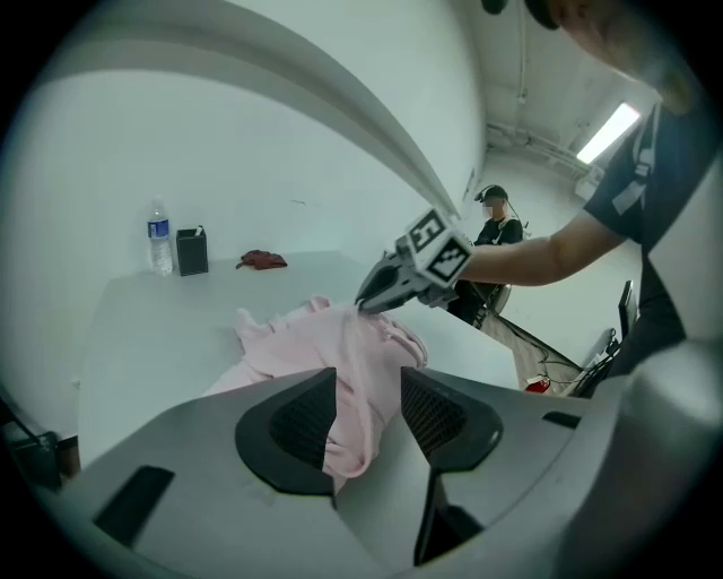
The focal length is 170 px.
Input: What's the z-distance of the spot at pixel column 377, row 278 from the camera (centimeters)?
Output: 30.0 centimeters
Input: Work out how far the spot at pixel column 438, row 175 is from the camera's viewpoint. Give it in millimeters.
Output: 1164 millimeters
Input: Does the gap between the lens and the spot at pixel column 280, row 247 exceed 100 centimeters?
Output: no
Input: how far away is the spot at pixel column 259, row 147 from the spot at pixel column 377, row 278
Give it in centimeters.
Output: 58.4 centimeters
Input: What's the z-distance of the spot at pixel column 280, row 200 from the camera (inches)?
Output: 22.7 inches
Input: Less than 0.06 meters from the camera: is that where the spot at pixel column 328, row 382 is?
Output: no
